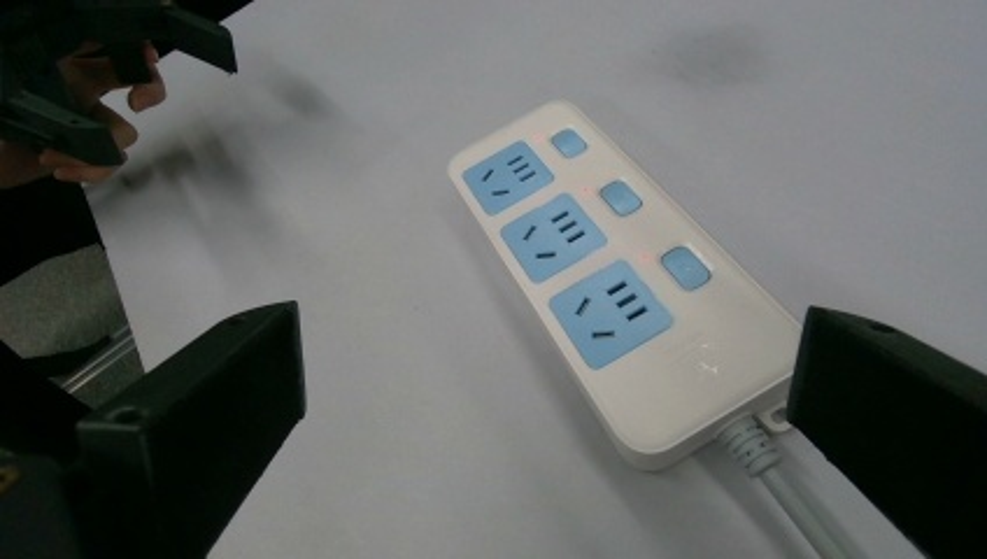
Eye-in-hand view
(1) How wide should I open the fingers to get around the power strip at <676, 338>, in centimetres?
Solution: Probably around 6.8 cm.
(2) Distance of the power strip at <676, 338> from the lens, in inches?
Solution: It's roughly 6.7 in from the lens.
